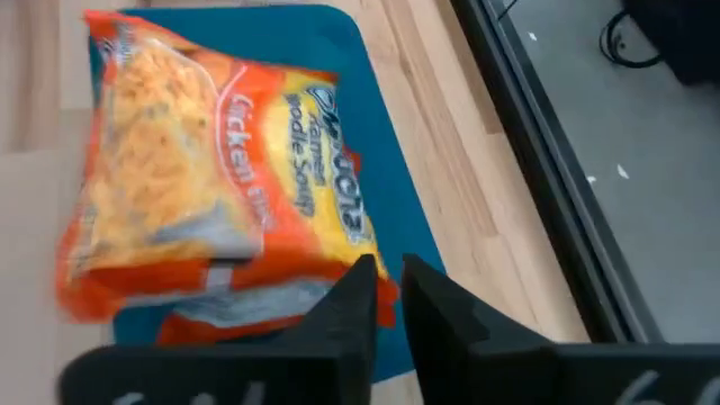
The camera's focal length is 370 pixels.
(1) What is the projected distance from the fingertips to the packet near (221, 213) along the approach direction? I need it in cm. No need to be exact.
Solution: 2 cm
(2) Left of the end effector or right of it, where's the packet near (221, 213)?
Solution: Left
